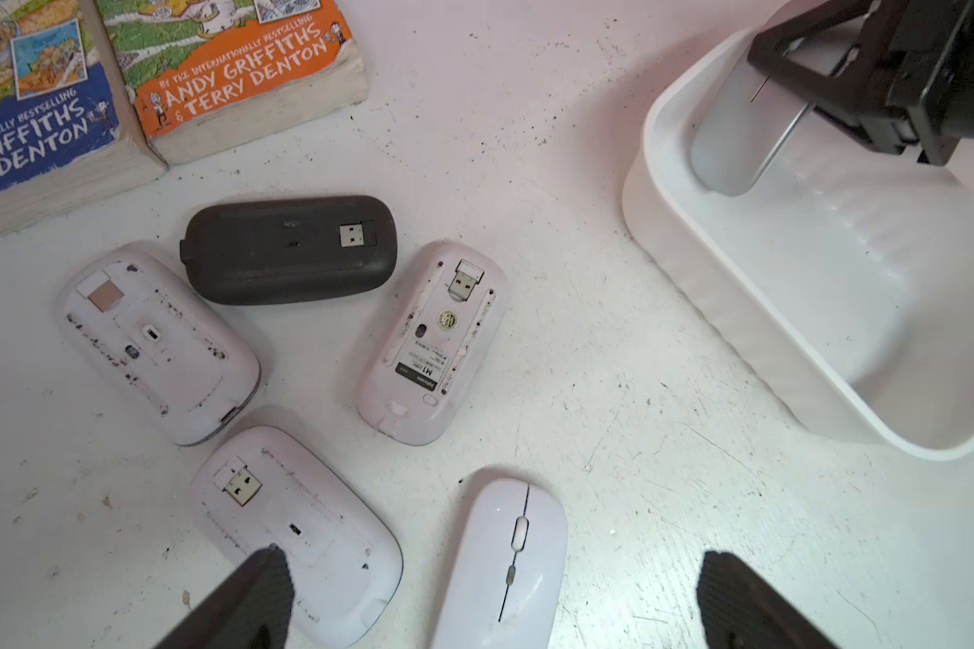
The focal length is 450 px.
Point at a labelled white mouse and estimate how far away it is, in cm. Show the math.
Location: (265, 494)
Edge pixels: (217, 450), (379, 615)
Apparent size = sqrt((379 - 217)**2 + (615 - 450)**2) = 231 px
Physical size ~ 11.1 cm
Depth = focal length * physical size / apparent size = 450 * 11.1 / 231 = 21.6 cm
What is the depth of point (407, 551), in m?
0.243
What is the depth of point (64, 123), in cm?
23.9
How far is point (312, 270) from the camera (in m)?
0.246
